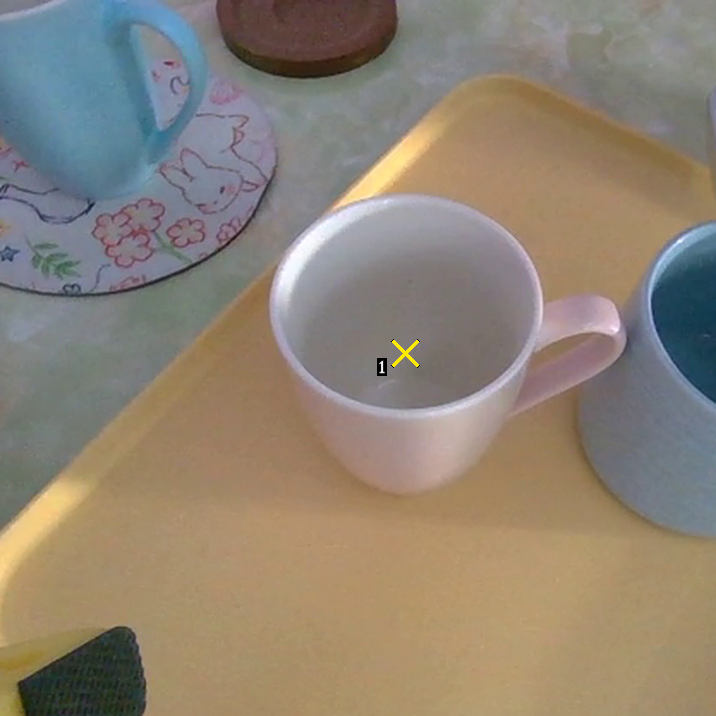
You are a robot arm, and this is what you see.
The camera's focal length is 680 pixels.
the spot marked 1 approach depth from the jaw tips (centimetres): 19
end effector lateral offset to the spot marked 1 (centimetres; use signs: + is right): -3
